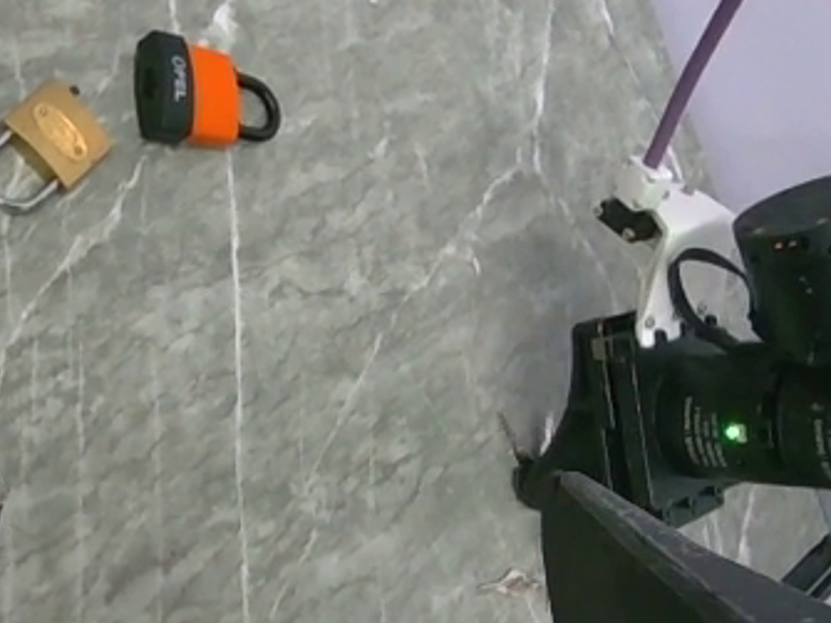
> Would sliding the orange padlock at 189,83 a little rightward in the image bring it nearer to the brass padlock at 50,130?
No
> If every pixel's x is replaced by the image width minus x, which side of the brass padlock at 50,130 does the orange padlock at 189,83 land on, right or left?
Left
